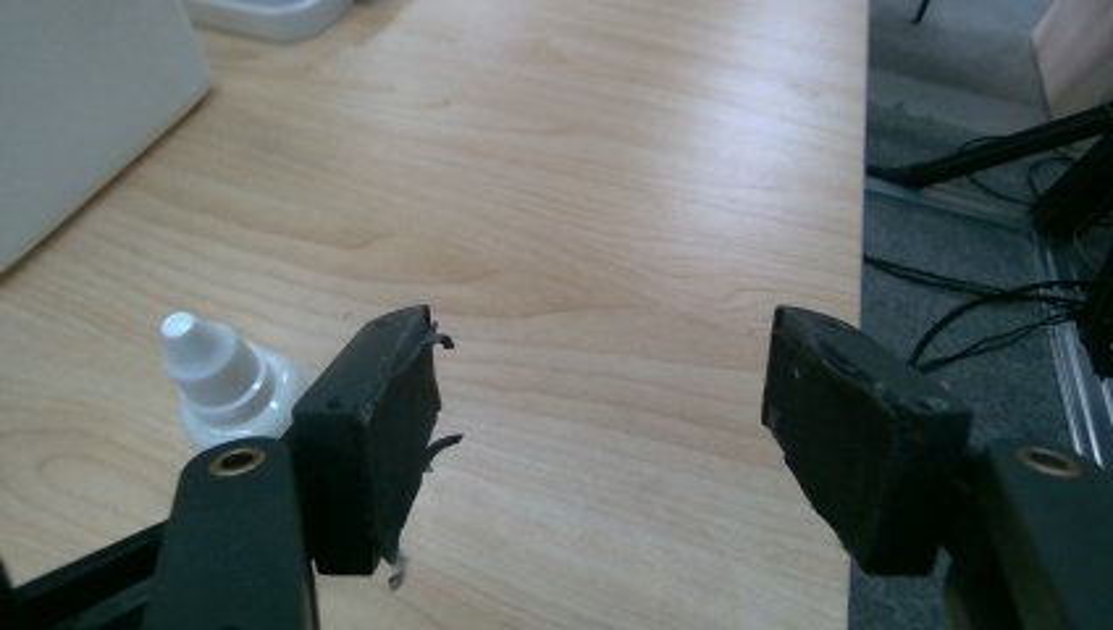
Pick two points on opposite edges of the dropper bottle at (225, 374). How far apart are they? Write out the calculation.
Real size ~ 3.0 cm
Opposite edges: (173, 383), (293, 364)
Size in pixels = sqrt((293 - 173)**2 + (383 - 364)**2) = 121 px
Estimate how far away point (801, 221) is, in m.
0.260
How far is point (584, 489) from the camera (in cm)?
18.5
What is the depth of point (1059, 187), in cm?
105.8
